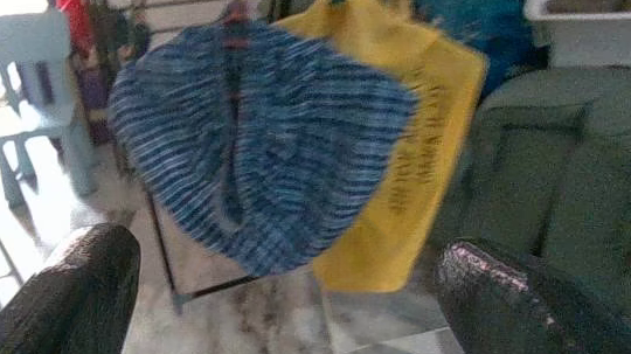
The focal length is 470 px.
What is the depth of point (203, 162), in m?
0.683
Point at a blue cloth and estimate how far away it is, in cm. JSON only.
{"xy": [265, 185], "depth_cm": 68.1}
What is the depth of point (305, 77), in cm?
59.9
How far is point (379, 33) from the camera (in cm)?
62.4
